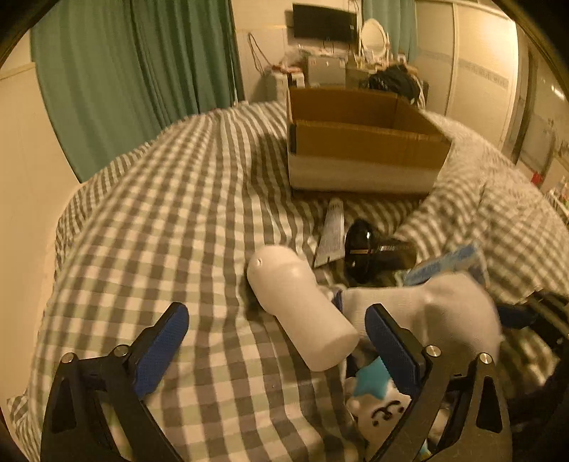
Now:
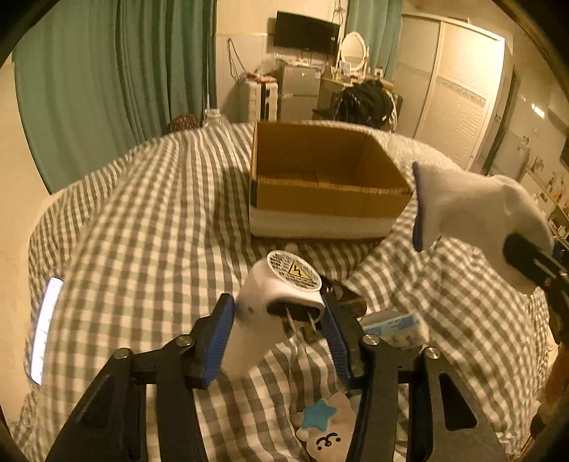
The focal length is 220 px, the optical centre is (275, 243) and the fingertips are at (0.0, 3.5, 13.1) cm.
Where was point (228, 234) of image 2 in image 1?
[266, 188]
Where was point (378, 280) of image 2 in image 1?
[427, 231]
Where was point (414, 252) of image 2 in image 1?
[460, 204]
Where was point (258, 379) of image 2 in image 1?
[300, 331]
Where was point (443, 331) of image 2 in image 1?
[502, 279]
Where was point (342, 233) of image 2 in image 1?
[386, 184]
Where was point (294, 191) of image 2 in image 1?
[335, 133]
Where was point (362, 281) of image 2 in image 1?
[410, 233]
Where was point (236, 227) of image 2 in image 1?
[275, 183]
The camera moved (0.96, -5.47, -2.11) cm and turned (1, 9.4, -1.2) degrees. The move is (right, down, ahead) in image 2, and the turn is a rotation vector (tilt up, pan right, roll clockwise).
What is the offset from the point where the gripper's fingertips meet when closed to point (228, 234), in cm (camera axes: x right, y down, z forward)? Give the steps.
In image 1: (266, 188)
Lens distortion: small
Corrected for the turn = (266, 188) rotated by (-1, -9.4, 1.2) degrees = (231, 190)
Parallax in y = 190 - 234 = -44 px
Pixels from centre = 190 - 243 = -53 px
Depth = (focal length * move down - pixels from centre * move ahead) / parallax = (220 * (-5.47) - (-53) * (-2.11)) / (-44) = (-1203.4 - 111.83) / (-44) = -1315.23 / (-44) = 29.9 cm
Right of the camera: about -6.6 cm
Down from the camera: about -1.3 cm
From the fingertips = (right, down, depth) - fingertips = (-6.6, -1.3, 29.9) - (0.0, 3.5, 13.1) = (-6.6, -4.8, 16.8) cm
Would closing now pinch that exact spot? no
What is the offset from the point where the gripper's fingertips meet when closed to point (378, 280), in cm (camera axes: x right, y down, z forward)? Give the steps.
In image 1: (427, 231)
Lens distortion: too large to triangulate
Depth by eye: about 26.7 cm
Right of the camera: about 13.7 cm
Down from the camera: about 4.9 cm
From the fingertips = (right, down, depth) - fingertips = (13.7, 4.9, 26.7) - (0.0, 3.5, 13.1) = (13.7, 1.4, 13.6) cm
Would closing now pinch that exact spot? no
